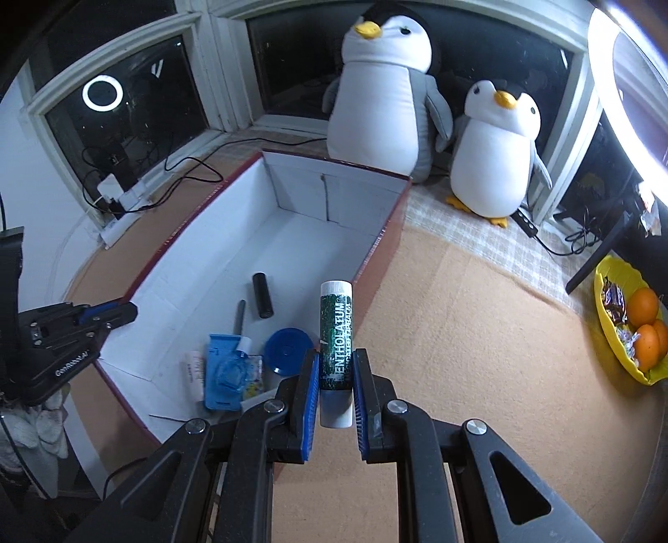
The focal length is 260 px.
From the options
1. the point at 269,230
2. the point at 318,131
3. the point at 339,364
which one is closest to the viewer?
the point at 339,364

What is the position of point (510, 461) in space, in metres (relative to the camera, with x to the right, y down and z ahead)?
(0.047, 0.046, 0.046)

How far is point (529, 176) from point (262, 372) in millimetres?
418

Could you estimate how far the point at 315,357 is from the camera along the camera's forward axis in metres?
0.11

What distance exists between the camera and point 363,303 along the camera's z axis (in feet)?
0.74

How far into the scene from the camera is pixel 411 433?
6.2cm

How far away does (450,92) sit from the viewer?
0.27m

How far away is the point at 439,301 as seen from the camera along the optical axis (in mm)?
274

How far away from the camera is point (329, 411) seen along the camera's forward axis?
109mm

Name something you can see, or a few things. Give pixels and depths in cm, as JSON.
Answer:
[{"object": "green lip balm tube", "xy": [336, 326], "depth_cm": 11.7}]

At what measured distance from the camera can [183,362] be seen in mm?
250

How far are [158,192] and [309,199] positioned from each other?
38.4 cm

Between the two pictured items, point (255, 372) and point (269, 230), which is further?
point (269, 230)

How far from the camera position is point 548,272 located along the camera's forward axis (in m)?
0.28

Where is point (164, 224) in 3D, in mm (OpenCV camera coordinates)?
(-303, -117, 377)

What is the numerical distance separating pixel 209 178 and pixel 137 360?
0.37m

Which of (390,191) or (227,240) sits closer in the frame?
(390,191)

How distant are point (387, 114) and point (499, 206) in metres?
0.20
